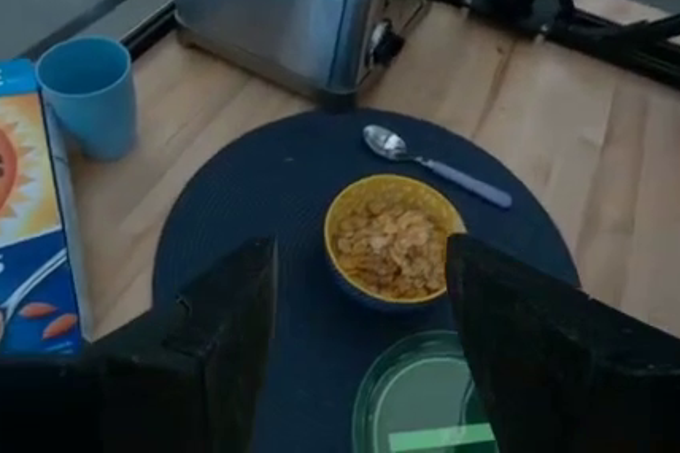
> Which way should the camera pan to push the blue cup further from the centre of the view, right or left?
Right
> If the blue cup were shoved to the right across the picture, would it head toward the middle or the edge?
The middle
